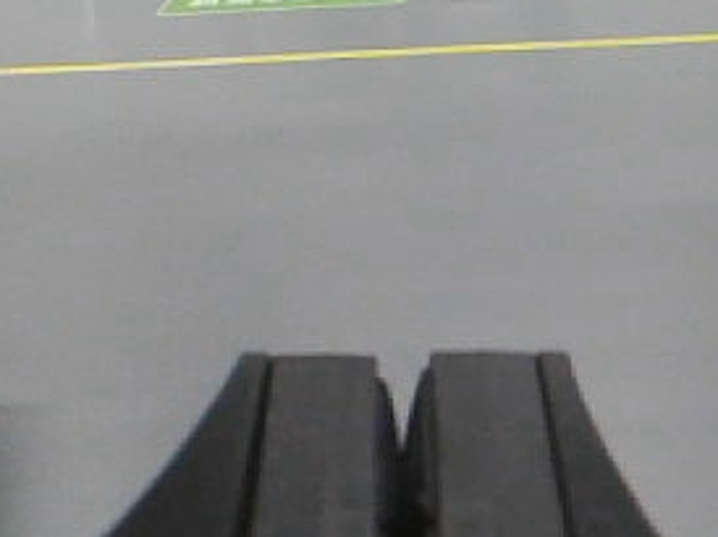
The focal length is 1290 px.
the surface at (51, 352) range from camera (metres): 2.02
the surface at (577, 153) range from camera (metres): 2.51
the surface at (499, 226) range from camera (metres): 2.25
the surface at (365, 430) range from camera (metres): 0.11
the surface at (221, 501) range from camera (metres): 0.10
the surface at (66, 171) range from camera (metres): 2.65
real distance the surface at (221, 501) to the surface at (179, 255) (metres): 2.19
